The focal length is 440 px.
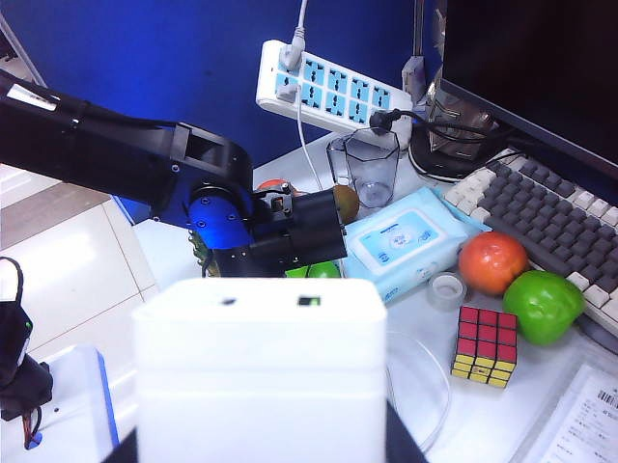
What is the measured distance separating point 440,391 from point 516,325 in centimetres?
10.7

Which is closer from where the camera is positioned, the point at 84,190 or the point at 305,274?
the point at 305,274

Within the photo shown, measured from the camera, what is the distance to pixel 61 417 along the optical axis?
0.51 metres

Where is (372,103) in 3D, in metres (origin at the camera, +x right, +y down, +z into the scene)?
(0.094, -0.206, 0.714)

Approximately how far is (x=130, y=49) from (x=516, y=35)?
1.487ft

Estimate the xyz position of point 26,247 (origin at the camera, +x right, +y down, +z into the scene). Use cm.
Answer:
(-119.1, 7.1, 182.3)

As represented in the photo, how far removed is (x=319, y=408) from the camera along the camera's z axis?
7.3 centimetres

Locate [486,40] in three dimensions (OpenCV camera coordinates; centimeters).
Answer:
(18.2, -20.2, 46.8)

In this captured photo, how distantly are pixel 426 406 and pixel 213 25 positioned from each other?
0.55 meters

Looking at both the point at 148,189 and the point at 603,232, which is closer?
the point at 148,189

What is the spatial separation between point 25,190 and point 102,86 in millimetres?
1846

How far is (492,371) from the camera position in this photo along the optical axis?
1.482 ft

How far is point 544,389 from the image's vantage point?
463mm

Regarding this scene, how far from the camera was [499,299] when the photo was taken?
0.54 metres

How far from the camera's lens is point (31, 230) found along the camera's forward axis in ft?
6.22

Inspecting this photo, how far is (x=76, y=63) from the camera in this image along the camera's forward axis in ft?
1.78

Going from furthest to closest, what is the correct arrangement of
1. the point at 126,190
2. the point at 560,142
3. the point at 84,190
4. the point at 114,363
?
the point at 84,190, the point at 114,363, the point at 560,142, the point at 126,190

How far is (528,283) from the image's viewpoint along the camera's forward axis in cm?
47.1

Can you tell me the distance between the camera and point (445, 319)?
0.53 metres

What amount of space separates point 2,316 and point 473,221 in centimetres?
55.5

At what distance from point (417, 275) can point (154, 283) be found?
1.27 metres

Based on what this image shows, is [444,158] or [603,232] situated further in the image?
[444,158]

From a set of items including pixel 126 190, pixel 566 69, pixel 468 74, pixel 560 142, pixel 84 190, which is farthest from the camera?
pixel 84 190
